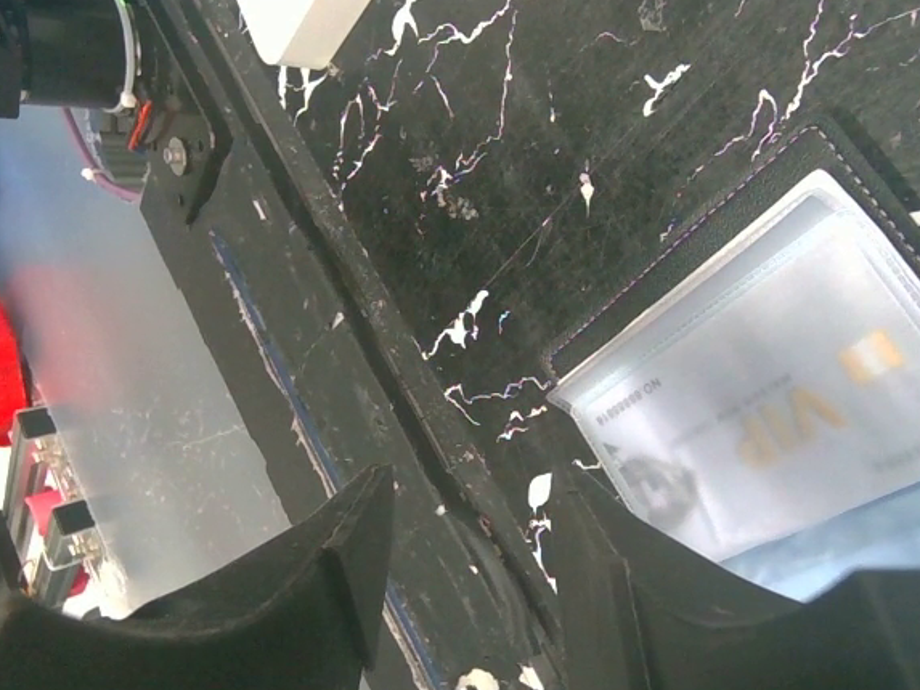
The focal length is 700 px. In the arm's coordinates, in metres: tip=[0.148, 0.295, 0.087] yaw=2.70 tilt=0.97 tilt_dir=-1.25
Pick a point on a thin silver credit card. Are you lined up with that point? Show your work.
Thin silver credit card: at (782, 397)
Where the gripper would land, going straight down: (626, 419)
Error right in the picture ≈ 0.041 m
Error up in the picture ≈ 0.014 m
Picture right, in the arm's axes = (cos(yaw), sin(yaw)) = (cos(2.70), sin(2.70)) = (-0.904, 0.427)
Picture up, in the arm's axes = (-sin(yaw), cos(yaw)) = (-0.427, -0.904)
Move = error right × picture right + error up × picture up = 0.041 × (-0.904, 0.427) + 0.014 × (-0.427, -0.904) = (-0.043, 0.005) m
Target = tip + move = (0.148, 0.295) + (-0.043, 0.005) = (0.105, 0.300) m
Distance to move = √((-0.043)² + 0.005²) = 0.043 m
Lined up (within 0.02 m)? 0.043 ≥ 0.02, so no
